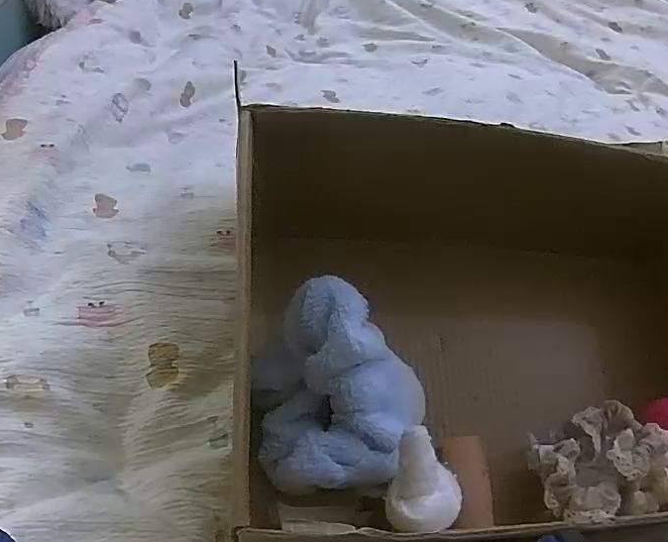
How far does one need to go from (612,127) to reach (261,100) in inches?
17.53

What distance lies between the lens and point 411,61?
2.581 ft

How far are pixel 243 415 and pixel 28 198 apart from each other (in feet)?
0.90

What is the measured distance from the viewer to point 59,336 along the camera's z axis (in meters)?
0.32

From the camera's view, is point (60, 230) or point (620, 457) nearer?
point (620, 457)

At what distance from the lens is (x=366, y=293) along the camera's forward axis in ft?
1.14

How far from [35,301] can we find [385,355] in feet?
0.70

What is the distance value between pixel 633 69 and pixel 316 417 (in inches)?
34.20

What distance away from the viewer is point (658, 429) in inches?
10.86

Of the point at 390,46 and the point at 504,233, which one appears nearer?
the point at 504,233

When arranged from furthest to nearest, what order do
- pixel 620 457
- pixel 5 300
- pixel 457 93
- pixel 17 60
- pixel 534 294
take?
pixel 457 93 → pixel 17 60 → pixel 534 294 → pixel 5 300 → pixel 620 457

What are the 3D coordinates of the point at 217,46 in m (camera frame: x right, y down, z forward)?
(-0.141, -0.290, 0.732)

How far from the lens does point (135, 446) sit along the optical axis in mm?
298

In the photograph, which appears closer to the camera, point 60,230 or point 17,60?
point 60,230

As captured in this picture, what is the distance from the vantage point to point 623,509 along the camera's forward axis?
10.85 inches

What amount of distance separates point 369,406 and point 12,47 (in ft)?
1.77

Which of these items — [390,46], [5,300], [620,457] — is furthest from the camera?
[390,46]

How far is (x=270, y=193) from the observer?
31.9 cm

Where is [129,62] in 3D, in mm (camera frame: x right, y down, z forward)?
(-203, -219, 577)

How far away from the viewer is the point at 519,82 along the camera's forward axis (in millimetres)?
755

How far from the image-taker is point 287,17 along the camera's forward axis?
0.92 metres

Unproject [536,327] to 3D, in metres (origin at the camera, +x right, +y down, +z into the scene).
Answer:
(0.122, 0.031, 0.352)

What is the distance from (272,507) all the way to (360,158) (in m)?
0.17
